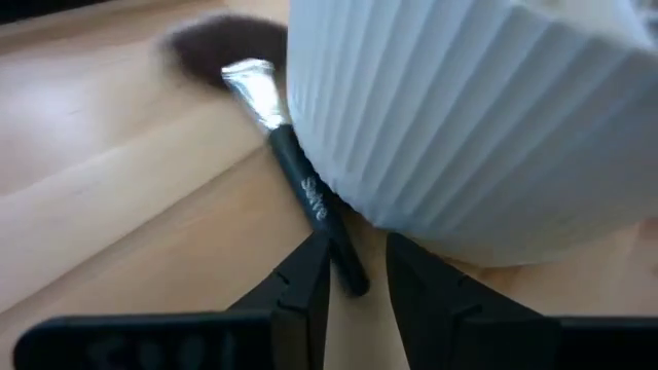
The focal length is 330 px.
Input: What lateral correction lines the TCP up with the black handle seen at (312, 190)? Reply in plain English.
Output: To be in line with the black handle seen at (312, 190), the fingertips should slide 1.8 centimetres to the left.
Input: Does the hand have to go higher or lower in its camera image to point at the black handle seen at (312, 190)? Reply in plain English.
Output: To aim directly at the black handle seen at (312, 190), the end effector must shift, in its own camera frame, up.
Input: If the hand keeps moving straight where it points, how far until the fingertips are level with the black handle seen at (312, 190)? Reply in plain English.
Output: Measured along the approach axis, the fingertips are short of the black handle seen at (312, 190) by 2.0 centimetres.
